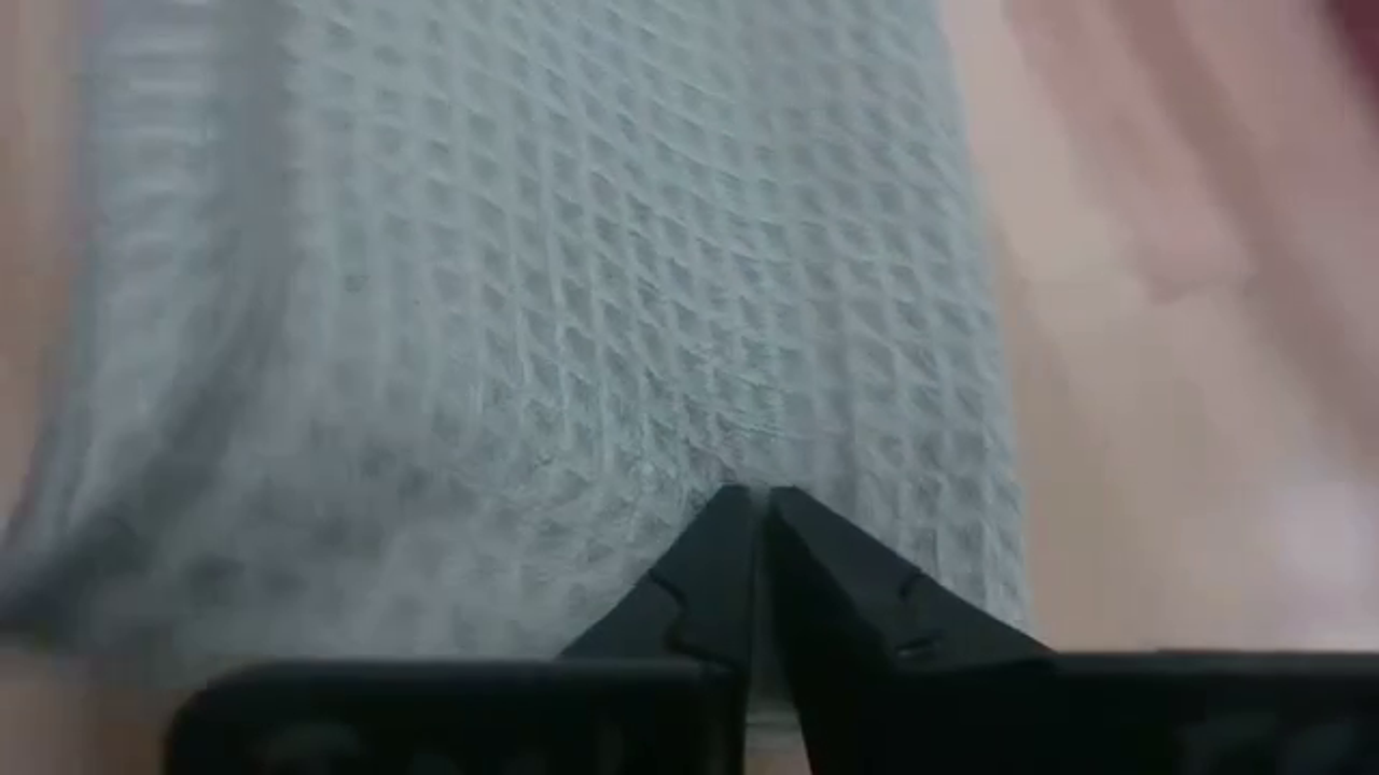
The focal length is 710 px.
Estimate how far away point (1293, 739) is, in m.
0.036
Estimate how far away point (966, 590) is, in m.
0.116
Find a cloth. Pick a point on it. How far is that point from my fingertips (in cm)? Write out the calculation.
Where the fingertips would meet: at (757, 511), depth ≈ 10.9 cm
Cloth: at (533, 270), depth ≈ 10.7 cm
Ahead = object depth − fingertip depth = 10.7 − 10.9 = -0.2 cm
Right of the fingertips ≈ -3.4 cm
Down from the fingertips ≈ -3.7 cm
Total distance = √(ahead² + right² + down²) = √((-0.2)² + (-3.4)² + (-3.7)²) = 5.0 cm
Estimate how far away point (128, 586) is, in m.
0.081
